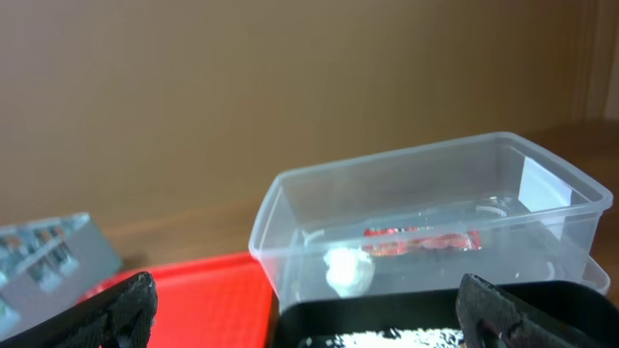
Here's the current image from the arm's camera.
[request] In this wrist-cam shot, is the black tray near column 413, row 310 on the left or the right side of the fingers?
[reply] Right.
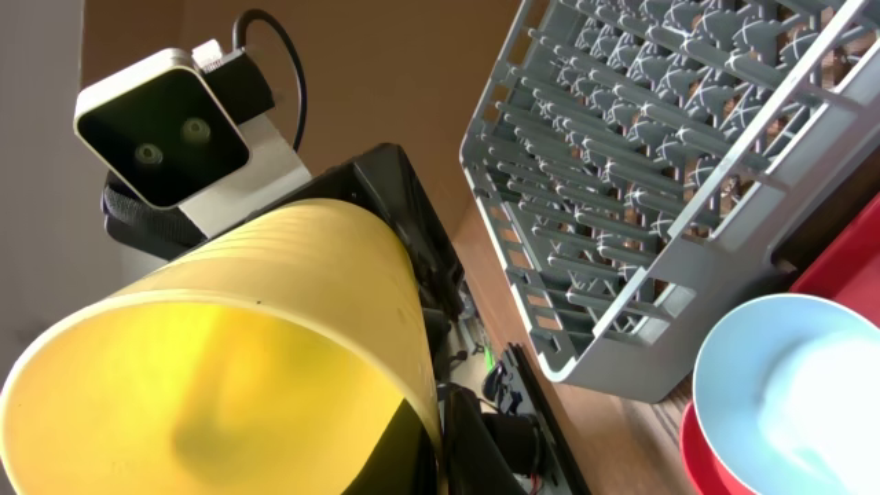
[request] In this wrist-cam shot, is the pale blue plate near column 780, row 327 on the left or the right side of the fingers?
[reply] Right.
